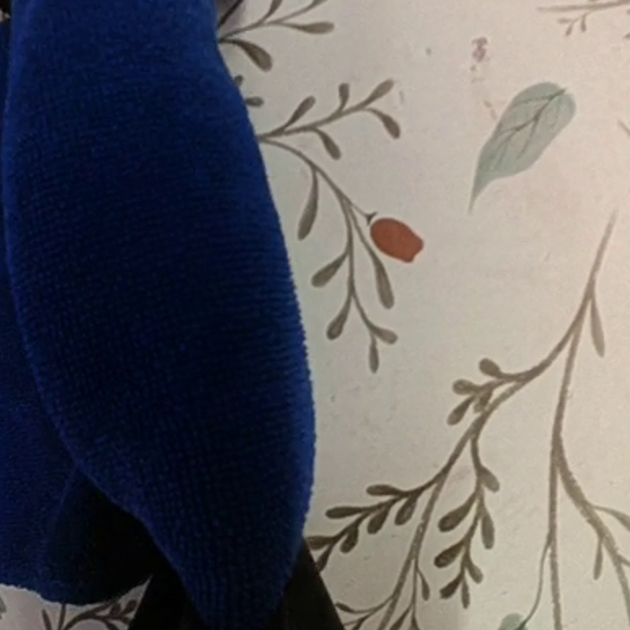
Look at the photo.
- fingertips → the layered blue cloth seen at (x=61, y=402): 1.8in.
